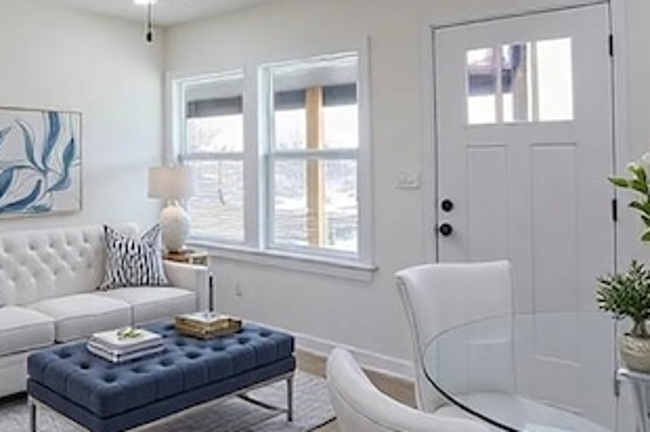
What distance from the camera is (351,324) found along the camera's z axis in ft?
15.4

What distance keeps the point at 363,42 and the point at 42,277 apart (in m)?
2.70

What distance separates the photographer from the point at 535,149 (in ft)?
12.8

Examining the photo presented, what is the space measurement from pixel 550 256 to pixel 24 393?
121 inches

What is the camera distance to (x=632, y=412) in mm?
1944

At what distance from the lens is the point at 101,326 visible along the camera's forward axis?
3968 mm

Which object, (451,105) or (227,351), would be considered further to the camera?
(451,105)

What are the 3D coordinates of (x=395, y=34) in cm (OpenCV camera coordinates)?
(45, -120, 433)

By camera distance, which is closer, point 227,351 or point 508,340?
point 508,340

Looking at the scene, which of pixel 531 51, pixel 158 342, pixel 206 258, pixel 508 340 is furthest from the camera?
pixel 206 258

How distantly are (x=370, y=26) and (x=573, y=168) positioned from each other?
158cm

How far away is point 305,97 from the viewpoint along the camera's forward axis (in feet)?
16.4

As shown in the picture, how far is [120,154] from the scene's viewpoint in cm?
536

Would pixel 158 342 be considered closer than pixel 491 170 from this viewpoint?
Yes

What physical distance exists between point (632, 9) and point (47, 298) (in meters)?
3.85

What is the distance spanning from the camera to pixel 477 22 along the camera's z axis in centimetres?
402

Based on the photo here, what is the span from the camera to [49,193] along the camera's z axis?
15.6 feet

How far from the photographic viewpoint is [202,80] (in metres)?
5.58

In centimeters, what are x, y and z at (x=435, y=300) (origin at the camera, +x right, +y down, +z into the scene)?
(42, 32, 274)

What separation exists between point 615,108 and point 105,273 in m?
3.35

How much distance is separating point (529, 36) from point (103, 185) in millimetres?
3372

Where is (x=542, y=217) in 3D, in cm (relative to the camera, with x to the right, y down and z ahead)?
(118, -1, 391)

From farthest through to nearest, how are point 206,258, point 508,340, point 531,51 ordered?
point 206,258
point 531,51
point 508,340
